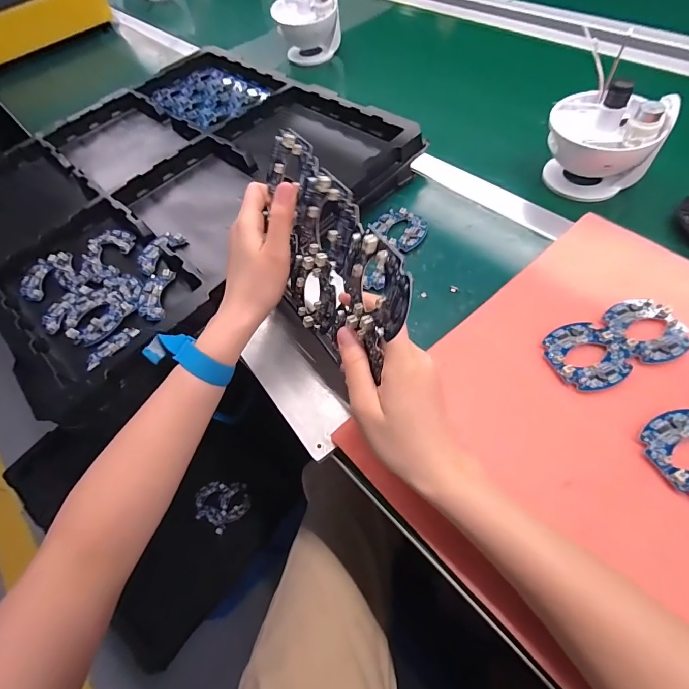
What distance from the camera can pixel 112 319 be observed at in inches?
16.27

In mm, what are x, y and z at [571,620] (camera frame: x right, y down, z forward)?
(127, 154, 214)

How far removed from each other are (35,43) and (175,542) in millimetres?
1110

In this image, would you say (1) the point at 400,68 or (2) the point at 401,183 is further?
(1) the point at 400,68

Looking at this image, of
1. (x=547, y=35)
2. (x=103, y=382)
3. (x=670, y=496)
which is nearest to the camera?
(x=670, y=496)

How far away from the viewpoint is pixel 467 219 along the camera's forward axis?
480mm

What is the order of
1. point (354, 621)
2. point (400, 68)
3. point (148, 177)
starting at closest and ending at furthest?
point (354, 621) < point (148, 177) < point (400, 68)

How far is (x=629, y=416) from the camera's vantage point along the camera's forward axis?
0.319 meters

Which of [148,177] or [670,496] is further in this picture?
[148,177]

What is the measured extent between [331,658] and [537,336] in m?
0.402

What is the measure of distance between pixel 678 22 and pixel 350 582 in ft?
5.517

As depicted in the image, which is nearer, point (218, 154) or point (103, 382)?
point (103, 382)

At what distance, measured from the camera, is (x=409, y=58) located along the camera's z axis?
911mm

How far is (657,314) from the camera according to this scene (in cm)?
36.6

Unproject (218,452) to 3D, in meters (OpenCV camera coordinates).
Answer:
(-0.250, 0.214, 0.762)

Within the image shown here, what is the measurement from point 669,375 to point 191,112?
72.1 centimetres

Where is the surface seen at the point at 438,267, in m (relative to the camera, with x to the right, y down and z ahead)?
(0.108, -0.089, 0.443)

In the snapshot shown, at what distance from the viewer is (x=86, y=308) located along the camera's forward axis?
425mm

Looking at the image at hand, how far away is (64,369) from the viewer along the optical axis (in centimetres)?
37.7

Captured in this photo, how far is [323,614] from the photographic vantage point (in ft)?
1.448

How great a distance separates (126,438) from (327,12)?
0.788 meters

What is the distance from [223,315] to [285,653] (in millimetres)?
363

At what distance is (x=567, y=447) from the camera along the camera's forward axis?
31.8 cm
